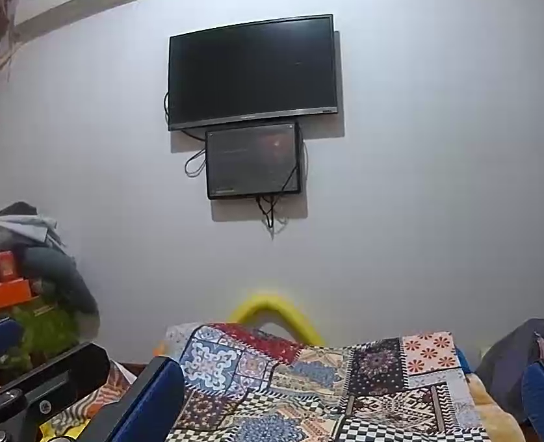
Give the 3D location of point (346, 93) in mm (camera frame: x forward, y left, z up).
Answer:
(1582, -290, 528)

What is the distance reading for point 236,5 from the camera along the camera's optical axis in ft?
5.398

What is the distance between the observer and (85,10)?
70.58 inches

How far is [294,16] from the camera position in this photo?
1.600 metres

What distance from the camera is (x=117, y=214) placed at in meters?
1.810

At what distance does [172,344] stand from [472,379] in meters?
0.720

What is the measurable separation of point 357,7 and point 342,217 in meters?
0.925

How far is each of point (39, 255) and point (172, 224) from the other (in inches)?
26.18

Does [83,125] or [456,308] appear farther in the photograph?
[83,125]

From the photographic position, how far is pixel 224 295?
5.701ft

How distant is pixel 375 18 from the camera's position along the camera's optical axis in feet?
5.038

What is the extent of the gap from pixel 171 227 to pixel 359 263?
836mm

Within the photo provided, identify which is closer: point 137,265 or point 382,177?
point 382,177

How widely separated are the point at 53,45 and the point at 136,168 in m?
0.964

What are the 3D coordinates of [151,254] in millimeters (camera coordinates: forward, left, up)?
(1789, 557, -145)

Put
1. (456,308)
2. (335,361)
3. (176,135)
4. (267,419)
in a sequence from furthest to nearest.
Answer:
(176,135) → (456,308) → (335,361) → (267,419)

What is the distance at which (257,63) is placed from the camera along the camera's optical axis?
1.572 meters

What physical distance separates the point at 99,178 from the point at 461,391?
5.736 ft

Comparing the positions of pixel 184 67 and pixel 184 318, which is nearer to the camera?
pixel 184 67

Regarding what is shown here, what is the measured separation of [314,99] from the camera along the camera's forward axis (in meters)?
1.544

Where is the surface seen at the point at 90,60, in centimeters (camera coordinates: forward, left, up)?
(180.4, 96.5, 81.8)

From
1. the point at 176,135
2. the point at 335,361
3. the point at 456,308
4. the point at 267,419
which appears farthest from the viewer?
the point at 176,135

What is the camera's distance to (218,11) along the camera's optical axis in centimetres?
166.3
